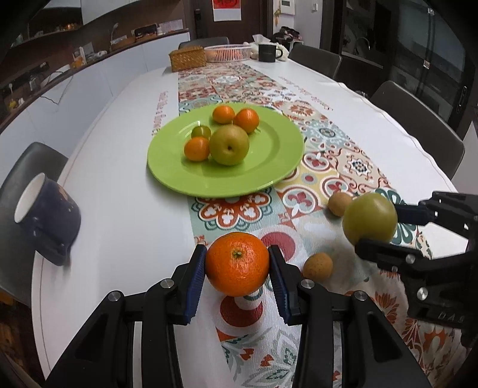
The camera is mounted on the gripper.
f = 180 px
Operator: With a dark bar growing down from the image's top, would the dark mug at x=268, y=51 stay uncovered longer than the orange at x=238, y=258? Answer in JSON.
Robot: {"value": "no"}
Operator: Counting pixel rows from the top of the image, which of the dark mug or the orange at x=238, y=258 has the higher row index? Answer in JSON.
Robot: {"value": "the orange"}
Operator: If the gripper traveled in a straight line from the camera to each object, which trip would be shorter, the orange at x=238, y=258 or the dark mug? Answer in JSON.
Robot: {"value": "the orange"}
